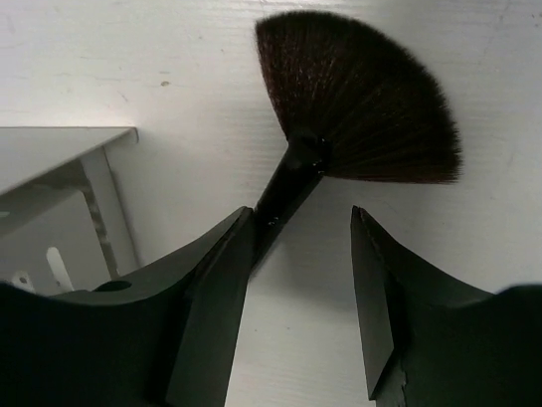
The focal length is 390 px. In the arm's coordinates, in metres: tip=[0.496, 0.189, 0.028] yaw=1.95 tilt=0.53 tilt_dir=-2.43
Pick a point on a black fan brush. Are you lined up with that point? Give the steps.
Black fan brush: pixel (358, 99)
Going straight down, the gripper lands at: (307, 206)
Gap right in the picture: about 0.019 m
Gap up in the picture: about 0.046 m
Picture right, in the arm's axes = (cos(yaw), sin(yaw)) = (cos(1.95), sin(1.95)) = (-0.370, 0.929)
Picture up, in the arm's axes = (-sin(yaw), cos(yaw)) = (-0.929, -0.370)
Move = gap right * picture right + gap up * picture up = 0.019 * (-0.370, 0.929) + 0.046 * (-0.929, -0.370) = (-0.050, 0.001) m
New position = tip + move = (0.496, 0.189) + (-0.050, 0.001) = (0.446, 0.190) m
Length of the move = sqrt((-0.050)^2 + 0.001^2) = 0.050 m
Lined up (within 0.02 m)? 0.050 >= 0.02, so no
